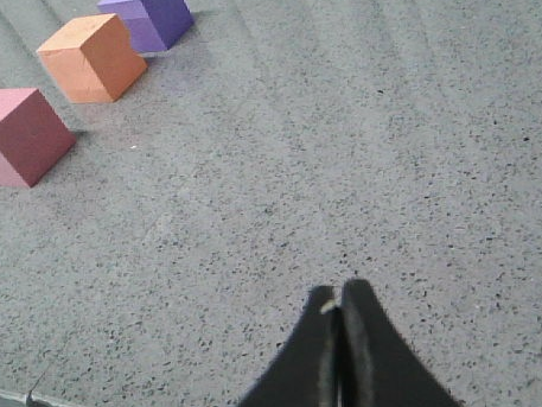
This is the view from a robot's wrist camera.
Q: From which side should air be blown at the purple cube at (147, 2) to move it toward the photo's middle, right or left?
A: Left
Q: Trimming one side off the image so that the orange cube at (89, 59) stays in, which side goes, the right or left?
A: Right
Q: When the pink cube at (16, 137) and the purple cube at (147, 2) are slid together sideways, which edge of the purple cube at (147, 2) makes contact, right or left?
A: Left
